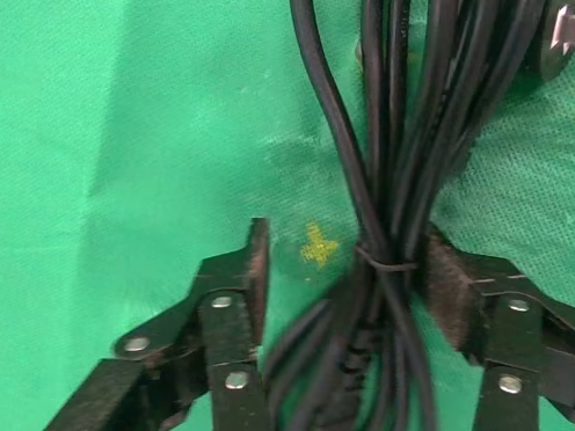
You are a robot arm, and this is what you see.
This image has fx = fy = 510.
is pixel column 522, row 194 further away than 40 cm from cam nope
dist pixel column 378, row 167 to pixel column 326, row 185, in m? 0.033 m
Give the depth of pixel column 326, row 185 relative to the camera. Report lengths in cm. 16.3 cm
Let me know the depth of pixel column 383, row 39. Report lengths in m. 0.126 m
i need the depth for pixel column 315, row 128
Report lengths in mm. 159 mm
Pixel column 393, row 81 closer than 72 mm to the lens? nope
